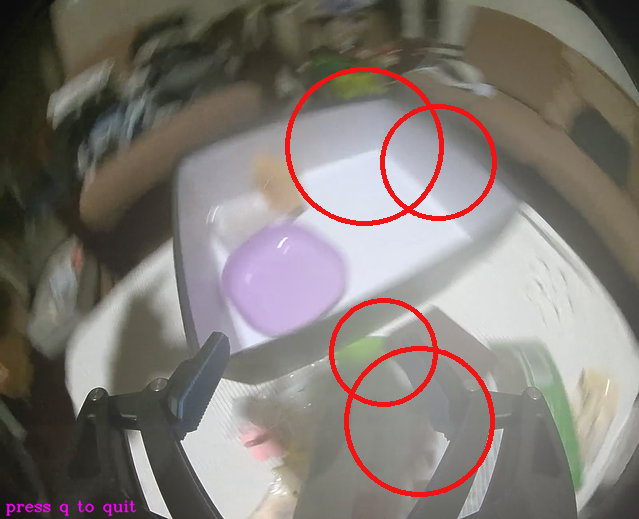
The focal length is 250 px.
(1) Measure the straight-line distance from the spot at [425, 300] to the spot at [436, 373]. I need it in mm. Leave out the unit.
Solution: 185
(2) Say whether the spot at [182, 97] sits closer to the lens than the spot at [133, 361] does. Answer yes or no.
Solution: No
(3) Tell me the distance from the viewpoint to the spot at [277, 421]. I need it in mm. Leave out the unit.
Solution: 200
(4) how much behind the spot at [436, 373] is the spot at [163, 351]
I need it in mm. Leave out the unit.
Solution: 171
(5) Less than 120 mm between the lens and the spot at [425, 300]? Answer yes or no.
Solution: No
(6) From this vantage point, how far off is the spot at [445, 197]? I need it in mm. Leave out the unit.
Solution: 298
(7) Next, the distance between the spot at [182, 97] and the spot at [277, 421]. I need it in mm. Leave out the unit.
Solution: 976
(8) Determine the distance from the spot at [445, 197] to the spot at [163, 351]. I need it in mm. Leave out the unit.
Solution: 423
